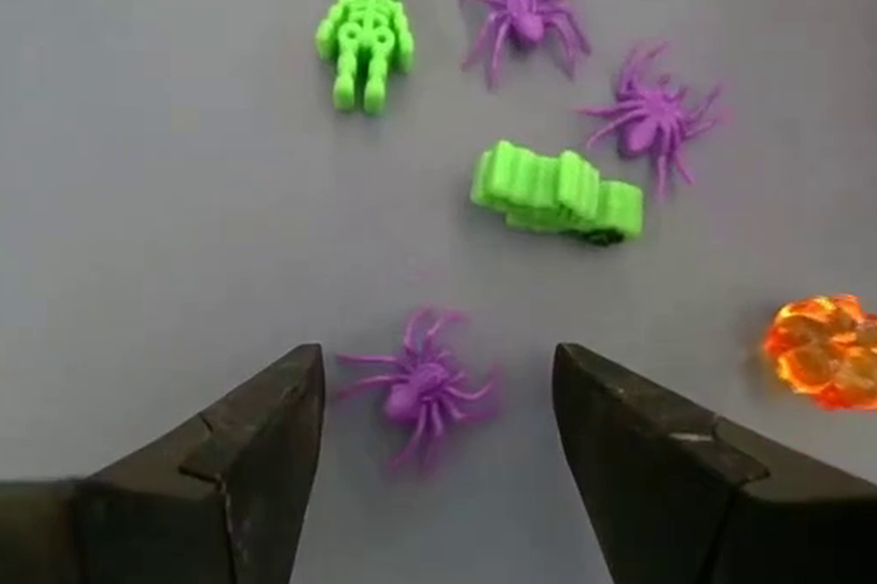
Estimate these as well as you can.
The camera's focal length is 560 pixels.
Horizontal move in the image needed to bring the green ridged plastic trinket at (556, 192) to the small purple plastic spider at (423, 384): left.
Gripper direction (vertical, image) to get away from the green ridged plastic trinket at (556, 192): down.
The vertical direction in the picture that takes the small purple plastic spider at (423, 384) to the green ridged plastic trinket at (556, 192) is up.
